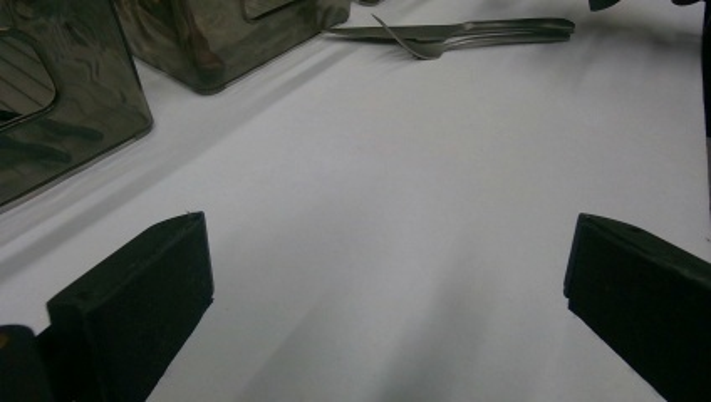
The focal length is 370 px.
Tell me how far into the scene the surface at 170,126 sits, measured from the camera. About 19.3cm
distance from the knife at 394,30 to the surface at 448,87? About 7.0cm
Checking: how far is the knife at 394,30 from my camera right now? About 27.6cm
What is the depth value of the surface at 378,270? About 15.1cm
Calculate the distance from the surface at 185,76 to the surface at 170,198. About 8.6cm
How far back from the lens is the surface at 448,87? About 24.6cm
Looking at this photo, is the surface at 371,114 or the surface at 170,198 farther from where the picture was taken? The surface at 371,114
